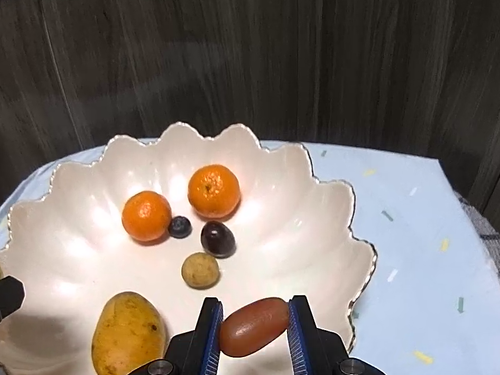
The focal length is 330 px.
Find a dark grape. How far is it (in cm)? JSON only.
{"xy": [218, 238], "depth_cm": 25.4}
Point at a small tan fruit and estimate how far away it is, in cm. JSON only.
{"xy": [201, 270], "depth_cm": 23.3}
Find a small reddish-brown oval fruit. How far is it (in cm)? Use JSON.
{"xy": [252, 326], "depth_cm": 10.7}
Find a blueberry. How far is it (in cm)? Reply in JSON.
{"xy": [179, 226], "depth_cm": 27.9}
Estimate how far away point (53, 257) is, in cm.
24.9
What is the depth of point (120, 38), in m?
0.385
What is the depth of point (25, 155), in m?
0.419
